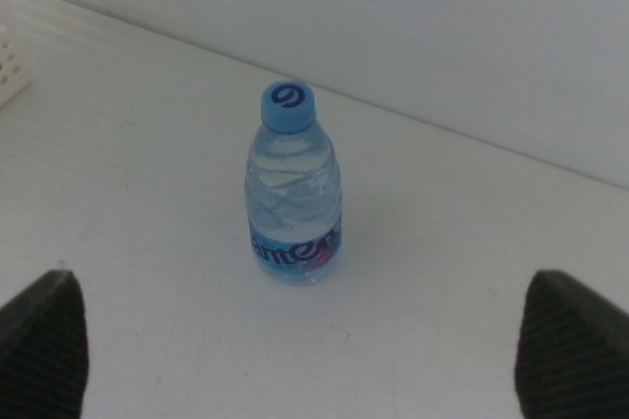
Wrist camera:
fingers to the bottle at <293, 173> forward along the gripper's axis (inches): 11.4
